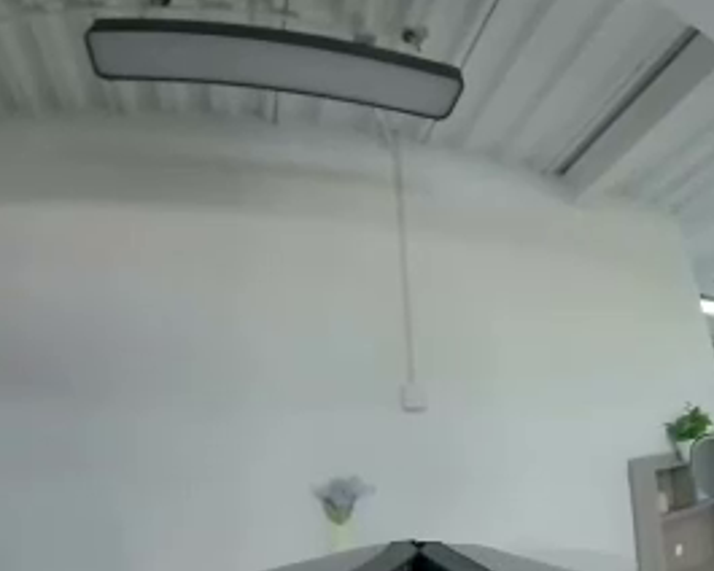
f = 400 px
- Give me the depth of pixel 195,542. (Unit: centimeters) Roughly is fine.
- Approx. 111cm
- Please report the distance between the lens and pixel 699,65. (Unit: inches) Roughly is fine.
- Approx. 49in
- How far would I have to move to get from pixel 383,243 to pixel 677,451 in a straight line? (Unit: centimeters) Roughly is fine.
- Approx. 178cm
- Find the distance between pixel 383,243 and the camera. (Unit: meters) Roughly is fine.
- Approx. 1.74m
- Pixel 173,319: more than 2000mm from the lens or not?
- No
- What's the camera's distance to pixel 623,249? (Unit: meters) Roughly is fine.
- Approx. 2.08m
